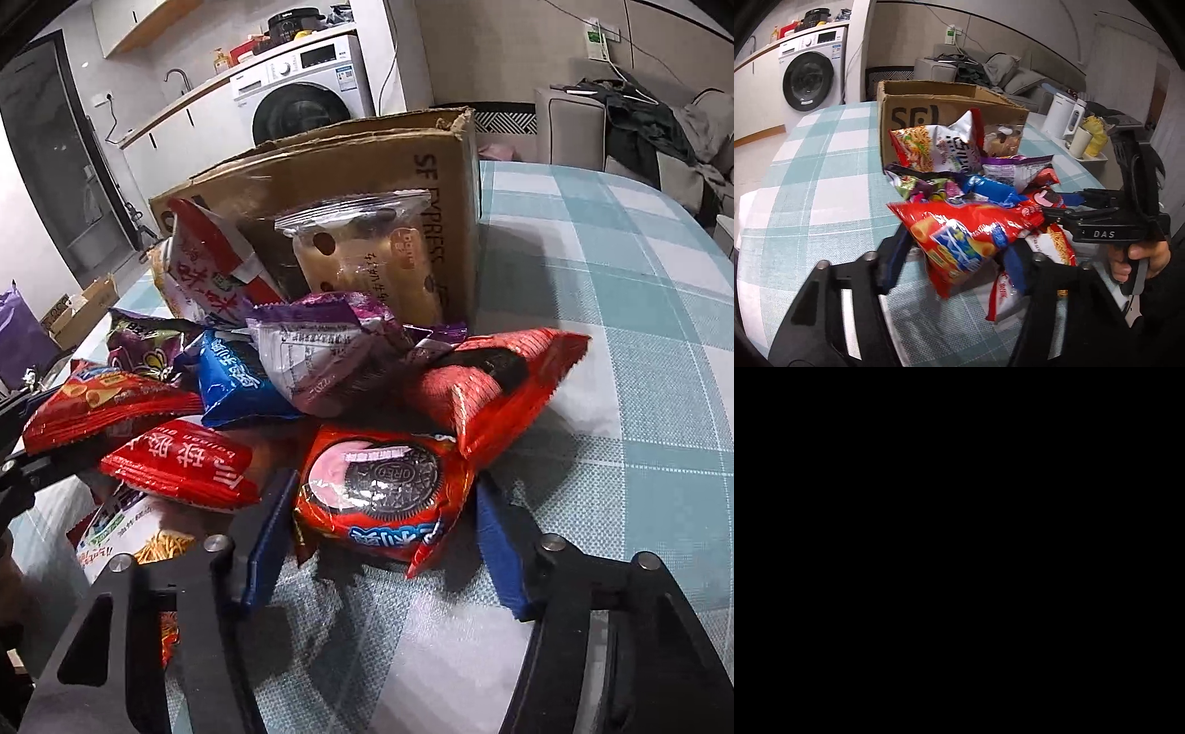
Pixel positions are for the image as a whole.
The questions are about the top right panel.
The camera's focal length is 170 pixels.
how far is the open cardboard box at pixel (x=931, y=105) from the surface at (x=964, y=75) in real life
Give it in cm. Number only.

170.4

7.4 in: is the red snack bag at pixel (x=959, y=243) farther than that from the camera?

No.

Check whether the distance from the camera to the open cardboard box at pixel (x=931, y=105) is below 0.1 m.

No.

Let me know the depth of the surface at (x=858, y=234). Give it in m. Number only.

0.155

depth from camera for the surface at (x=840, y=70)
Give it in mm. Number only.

1252

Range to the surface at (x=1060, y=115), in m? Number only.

1.006

